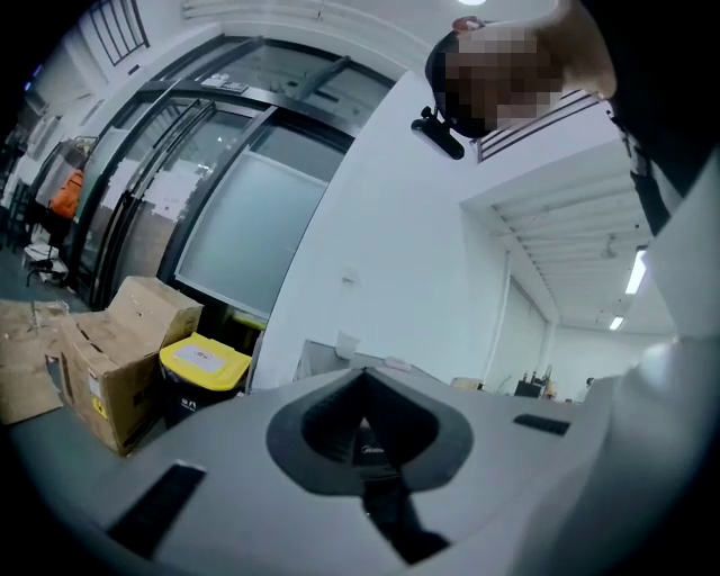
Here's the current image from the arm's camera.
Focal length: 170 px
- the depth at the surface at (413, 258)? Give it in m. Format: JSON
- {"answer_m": 1.226}
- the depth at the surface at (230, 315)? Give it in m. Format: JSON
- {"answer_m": 1.273}
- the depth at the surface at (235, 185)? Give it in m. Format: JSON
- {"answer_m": 1.039}
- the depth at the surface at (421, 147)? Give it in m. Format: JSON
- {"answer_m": 1.309}
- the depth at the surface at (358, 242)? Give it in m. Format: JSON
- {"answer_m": 1.074}
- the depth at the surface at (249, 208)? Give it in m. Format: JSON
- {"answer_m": 1.091}
